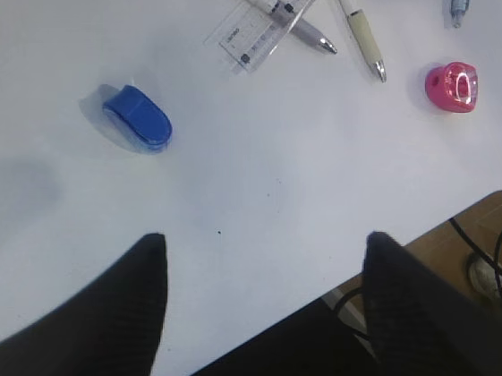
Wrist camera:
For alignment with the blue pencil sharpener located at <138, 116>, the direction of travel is left.
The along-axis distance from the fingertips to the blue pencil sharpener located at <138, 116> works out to 4.6 inches.
